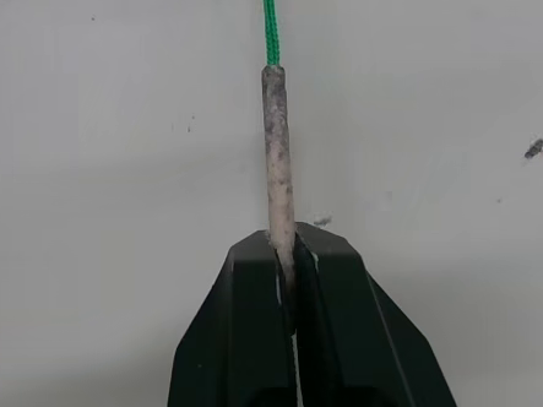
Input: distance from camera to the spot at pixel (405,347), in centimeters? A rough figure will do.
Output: Approximately 7 centimeters.
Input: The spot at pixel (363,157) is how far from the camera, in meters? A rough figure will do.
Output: Approximately 0.12 meters.
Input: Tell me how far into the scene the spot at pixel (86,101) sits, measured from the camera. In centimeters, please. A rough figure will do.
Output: Approximately 12 centimeters.
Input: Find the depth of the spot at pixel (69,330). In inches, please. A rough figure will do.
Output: Approximately 4 inches.
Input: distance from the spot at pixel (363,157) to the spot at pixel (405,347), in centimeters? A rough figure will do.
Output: Approximately 6 centimeters.
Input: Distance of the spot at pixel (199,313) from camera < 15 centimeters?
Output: Yes.
